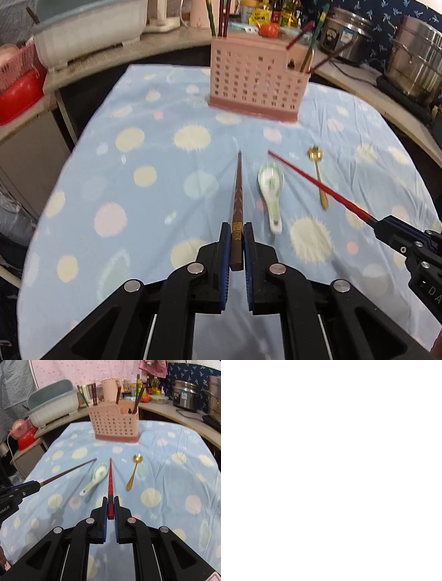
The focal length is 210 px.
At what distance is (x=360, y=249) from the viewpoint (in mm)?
220

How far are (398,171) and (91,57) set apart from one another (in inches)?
34.26

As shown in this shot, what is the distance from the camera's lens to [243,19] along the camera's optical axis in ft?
2.760

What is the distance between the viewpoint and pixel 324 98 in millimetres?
449

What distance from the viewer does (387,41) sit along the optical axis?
25.10 inches

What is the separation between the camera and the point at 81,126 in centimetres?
56.8

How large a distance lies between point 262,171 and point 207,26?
79.8 centimetres

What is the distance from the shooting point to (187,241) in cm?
22.4

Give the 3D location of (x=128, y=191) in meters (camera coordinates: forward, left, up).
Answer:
(0.260, 0.126, -0.016)

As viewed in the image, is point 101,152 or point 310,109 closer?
point 101,152

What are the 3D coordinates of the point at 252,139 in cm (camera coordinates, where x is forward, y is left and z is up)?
(34.2, -5.2, 6.9)

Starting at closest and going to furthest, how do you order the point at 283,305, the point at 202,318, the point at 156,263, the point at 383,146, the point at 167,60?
the point at 283,305
the point at 202,318
the point at 156,263
the point at 383,146
the point at 167,60

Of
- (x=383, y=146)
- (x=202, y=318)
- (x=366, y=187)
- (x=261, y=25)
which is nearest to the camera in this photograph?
(x=202, y=318)

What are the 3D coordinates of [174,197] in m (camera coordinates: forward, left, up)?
(0.261, 0.060, -0.022)

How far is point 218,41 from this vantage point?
30.1cm

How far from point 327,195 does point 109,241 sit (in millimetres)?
298

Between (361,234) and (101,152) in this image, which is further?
(101,152)

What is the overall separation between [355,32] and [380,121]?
1.789ft

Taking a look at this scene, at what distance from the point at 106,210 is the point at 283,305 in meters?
0.242

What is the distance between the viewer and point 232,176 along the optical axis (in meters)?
0.290

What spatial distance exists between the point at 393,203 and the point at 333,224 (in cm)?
14.6

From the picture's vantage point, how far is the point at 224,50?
309 mm

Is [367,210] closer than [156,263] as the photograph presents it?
No
